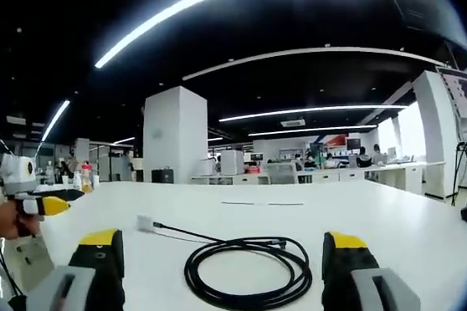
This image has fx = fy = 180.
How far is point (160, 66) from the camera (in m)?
2.78
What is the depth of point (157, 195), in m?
0.87
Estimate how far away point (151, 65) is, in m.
2.71
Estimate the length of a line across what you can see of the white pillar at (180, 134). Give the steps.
Actual size ≈ 144.8 cm
Endpoints: (143, 134), (207, 134)
Size in the image = 207 − 143 = 64 px
